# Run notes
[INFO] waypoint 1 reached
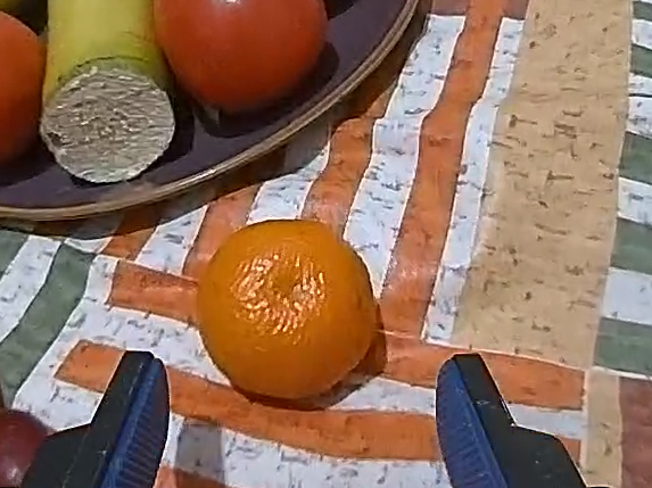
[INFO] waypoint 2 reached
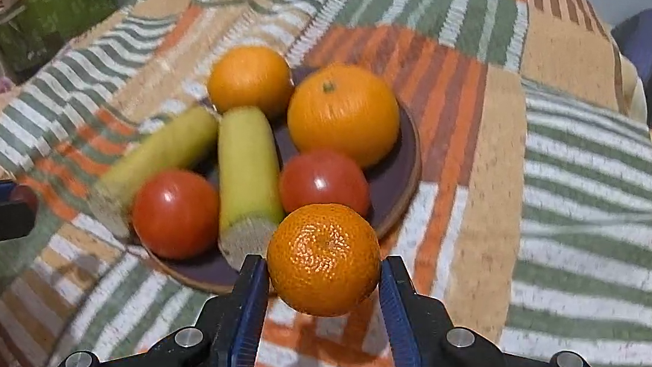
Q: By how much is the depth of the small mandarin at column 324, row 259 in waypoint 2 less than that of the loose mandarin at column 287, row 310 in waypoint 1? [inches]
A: 1.1 inches.
